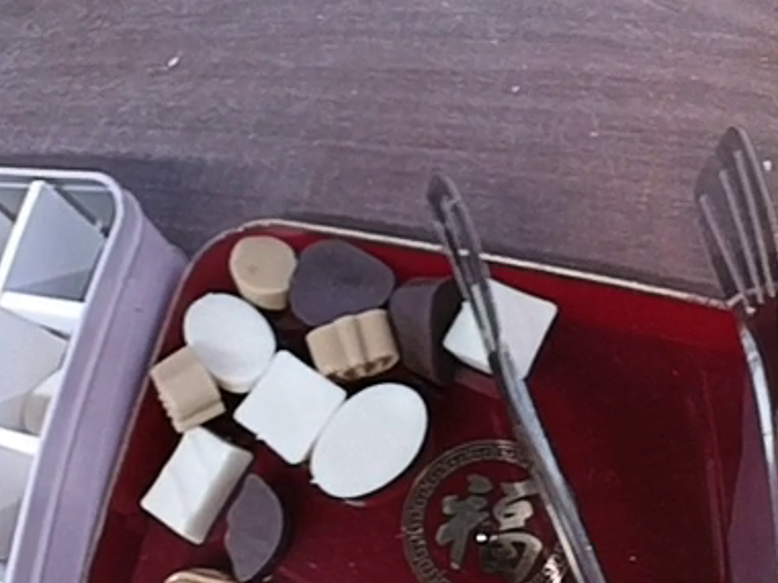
The chocolate located at (340, 283) is roughly 31 mm across.
In camera coordinates, the chocolate located at (340, 283) has a depth of 226 mm.
